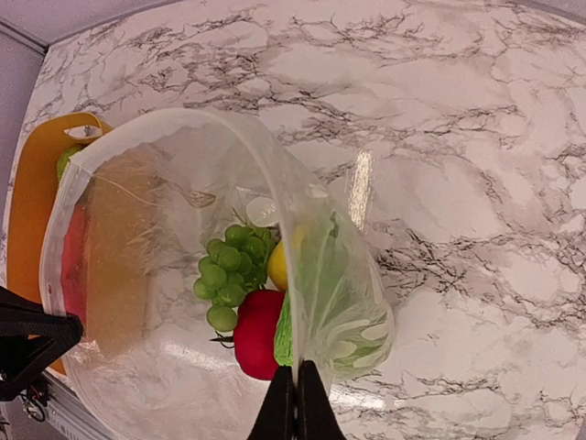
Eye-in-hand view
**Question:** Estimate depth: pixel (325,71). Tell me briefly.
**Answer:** It's roughly 13.7 inches from the lens.

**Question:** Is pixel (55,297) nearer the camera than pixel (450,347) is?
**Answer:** Yes.

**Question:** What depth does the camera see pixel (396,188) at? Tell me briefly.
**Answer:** It's roughly 12.4 inches from the lens.

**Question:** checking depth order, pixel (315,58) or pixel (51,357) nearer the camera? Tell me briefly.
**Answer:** pixel (51,357)

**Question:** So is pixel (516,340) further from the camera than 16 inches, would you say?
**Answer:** No.

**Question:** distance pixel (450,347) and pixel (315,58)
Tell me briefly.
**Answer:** I'd say 14.3 inches.

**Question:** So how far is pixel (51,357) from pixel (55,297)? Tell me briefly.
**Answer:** About 1.4 inches, straight-line.

